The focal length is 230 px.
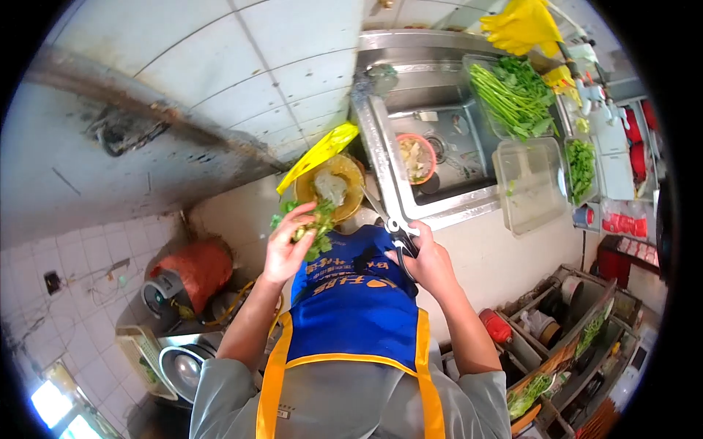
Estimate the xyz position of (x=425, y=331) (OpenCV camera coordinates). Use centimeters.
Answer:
(15.2, 16.3, 31.1)

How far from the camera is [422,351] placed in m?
0.273

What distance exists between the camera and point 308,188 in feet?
3.481

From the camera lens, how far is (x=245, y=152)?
0.707 m

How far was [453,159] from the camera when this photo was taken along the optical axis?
685 mm

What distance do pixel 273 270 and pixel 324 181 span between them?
677 mm

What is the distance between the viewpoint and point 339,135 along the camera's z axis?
70.1 cm

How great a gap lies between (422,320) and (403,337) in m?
0.073

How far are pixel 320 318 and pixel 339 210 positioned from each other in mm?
703

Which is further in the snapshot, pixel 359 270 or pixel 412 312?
pixel 359 270

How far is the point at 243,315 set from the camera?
1.162 feet

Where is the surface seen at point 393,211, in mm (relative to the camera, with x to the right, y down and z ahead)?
(147, -46, 522)

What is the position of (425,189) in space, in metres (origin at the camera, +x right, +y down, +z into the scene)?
(0.312, -0.135, 0.693)

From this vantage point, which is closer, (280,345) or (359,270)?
(280,345)

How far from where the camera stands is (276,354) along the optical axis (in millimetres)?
256

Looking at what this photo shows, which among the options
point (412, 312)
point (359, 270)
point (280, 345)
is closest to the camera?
point (280, 345)

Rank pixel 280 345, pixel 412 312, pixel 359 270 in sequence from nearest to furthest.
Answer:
pixel 280 345 < pixel 412 312 < pixel 359 270

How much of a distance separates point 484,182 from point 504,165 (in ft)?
0.831

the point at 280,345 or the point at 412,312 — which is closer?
the point at 280,345

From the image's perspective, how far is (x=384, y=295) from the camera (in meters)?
0.378

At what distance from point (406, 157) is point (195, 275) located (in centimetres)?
99.4

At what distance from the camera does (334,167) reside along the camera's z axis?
0.937 m

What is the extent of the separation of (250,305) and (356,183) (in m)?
0.721
